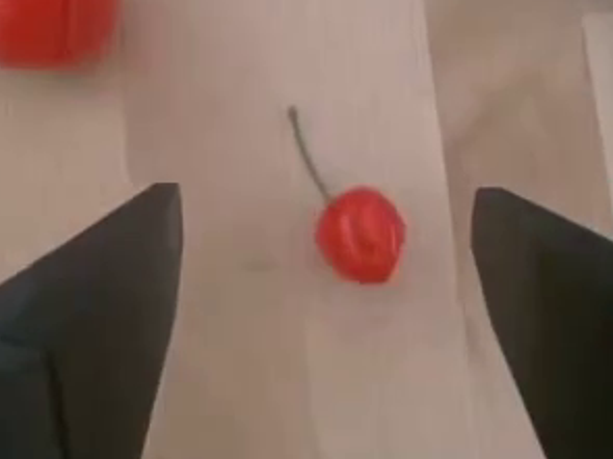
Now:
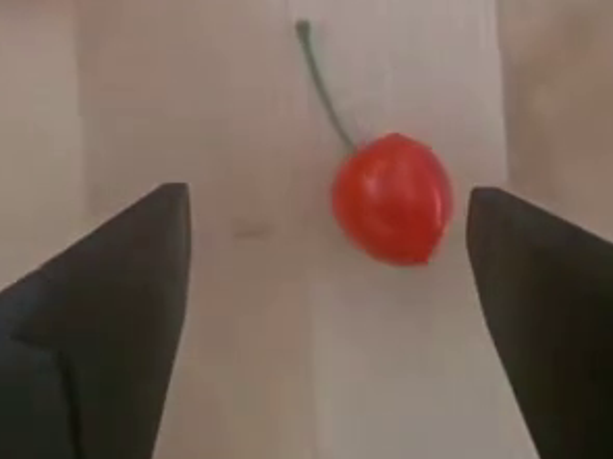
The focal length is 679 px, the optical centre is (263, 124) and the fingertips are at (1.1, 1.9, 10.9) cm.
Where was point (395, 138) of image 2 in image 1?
[361, 188]
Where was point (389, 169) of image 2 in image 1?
[358, 211]
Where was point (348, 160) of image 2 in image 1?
[326, 206]
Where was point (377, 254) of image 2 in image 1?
[352, 277]
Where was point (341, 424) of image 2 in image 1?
[332, 421]
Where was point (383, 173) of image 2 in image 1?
[353, 214]
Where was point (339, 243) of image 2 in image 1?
[323, 270]
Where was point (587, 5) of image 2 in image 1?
[502, 93]
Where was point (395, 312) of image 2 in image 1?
[370, 326]
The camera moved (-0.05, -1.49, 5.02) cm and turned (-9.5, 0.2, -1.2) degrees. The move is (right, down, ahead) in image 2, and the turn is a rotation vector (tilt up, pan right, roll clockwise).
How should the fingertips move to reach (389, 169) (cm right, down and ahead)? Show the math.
In image 1: (358, 211)
Lens distortion: small
With the camera's turn undone = (358, 211) rotated by (9.5, -0.2, 1.2) degrees = (354, 100)
Shift in y = 100 - 169 = -69 px
Pixels from centre = 100 - 124 = -24 px
Depth = (focal length * move down - pixels from centre * move ahead) / shift = (679 * (-1.49) - (-24) * 5.02) / (-69) = (-1011.71 - (-120.48)) / (-69) = -891.23 / (-69) = 12.9 cm
Right of the camera = (x - centre x) * depth / focal length = (389 - 263) * 12.9 / 679 = 2.4 cm
Down from the camera = (y - centre y) * depth / focal length = (169 - 124) * 12.9 / 679 = 0.9 cm
From the fingertips = (right, down, depth) - fingertips = (2.4, 0.9, 12.9) - (1.1, 1.9, 10.9) = (1.3, -1.0, 2.0) cm
If I closed now, would that point be between the fingertips? no
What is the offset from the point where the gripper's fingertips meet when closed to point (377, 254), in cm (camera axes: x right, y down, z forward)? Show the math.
In image 1: (352, 277)
Lens distortion: small
With the camera's turn undone = (352, 277) rotated by (9.5, -0.2, 1.2) degrees = (346, 164)
Shift in y = 164 - 254 = -90 px
Pixels from centre = 164 - 124 = 40 px
Depth = (focal length * move down - pixels from centre * move ahead) / shift = (679 * (-1.49) - 40 * 5.02) / (-90) = (-1011.71 - 200.8) / (-90) = -1212.51 / (-90) = 13.5 cm
Right of the camera = (x - centre x) * depth / focal length = (377 - 263) * 13.5 / 679 = 2.3 cm
Down from the camera = (y - centre y) * depth / focal length = (254 - 124) * 13.5 / 679 = 2.6 cm
From the fingertips = (right, down, depth) - fingertips = (2.3, 2.6, 13.5) - (1.1, 1.9, 10.9) = (1.2, 0.7, 2.6) cm
If I closed now, would that point be between the fingertips? no
